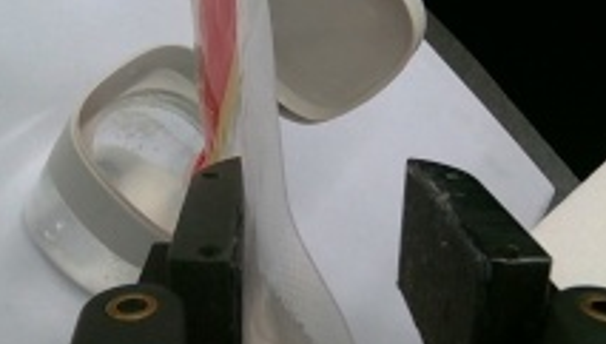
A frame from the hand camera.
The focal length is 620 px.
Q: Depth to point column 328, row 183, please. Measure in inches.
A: 15.6 inches
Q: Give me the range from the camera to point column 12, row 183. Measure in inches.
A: 11.4 inches
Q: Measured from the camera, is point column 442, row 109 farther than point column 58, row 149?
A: Yes
